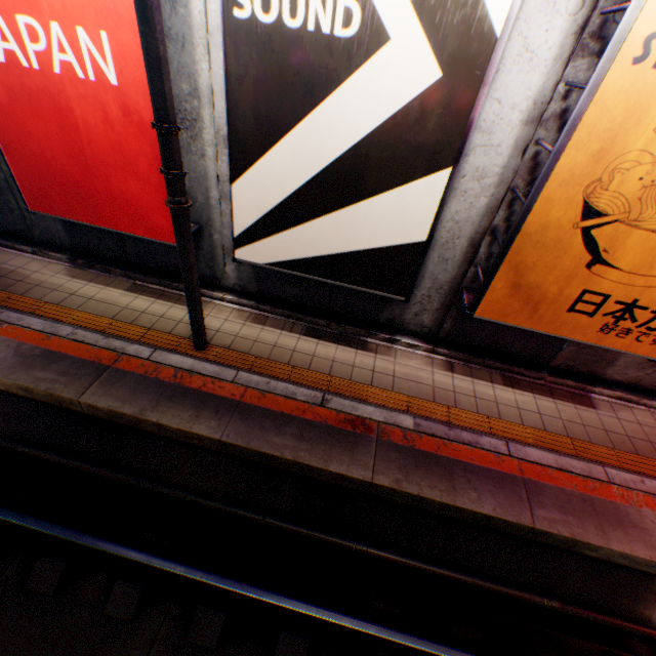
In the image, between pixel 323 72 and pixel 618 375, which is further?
pixel 618 375

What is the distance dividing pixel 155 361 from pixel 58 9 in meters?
4.19

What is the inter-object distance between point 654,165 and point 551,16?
5.86ft

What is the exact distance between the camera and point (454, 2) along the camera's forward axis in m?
2.85

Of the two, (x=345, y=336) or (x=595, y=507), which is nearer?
(x=595, y=507)

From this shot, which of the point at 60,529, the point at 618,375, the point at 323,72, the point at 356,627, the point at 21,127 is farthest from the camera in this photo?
the point at 618,375

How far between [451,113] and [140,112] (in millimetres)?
3590

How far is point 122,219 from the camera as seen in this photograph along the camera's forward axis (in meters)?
4.98

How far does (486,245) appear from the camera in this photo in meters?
4.75

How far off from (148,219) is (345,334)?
3.68 metres

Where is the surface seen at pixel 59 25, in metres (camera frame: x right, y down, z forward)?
(-2.92, -3.30, 3.57)

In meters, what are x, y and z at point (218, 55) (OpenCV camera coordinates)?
(-1.33, -3.32, 4.00)

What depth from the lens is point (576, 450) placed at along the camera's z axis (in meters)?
4.86

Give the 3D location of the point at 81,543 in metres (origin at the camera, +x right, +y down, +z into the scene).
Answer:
(-2.97, 2.60, 3.95)

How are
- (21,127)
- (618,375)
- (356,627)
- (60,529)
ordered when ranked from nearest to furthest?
(356,627)
(60,529)
(21,127)
(618,375)

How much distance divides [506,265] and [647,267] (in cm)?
150

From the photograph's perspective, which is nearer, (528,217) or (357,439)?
(528,217)

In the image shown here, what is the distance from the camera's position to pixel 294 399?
4.87 metres

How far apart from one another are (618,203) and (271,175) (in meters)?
3.91

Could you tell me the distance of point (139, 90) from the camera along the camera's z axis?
12.5ft

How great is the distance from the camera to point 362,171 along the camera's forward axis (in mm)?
3852

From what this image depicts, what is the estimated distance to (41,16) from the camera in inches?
140

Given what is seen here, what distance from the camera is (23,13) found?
3.58 meters
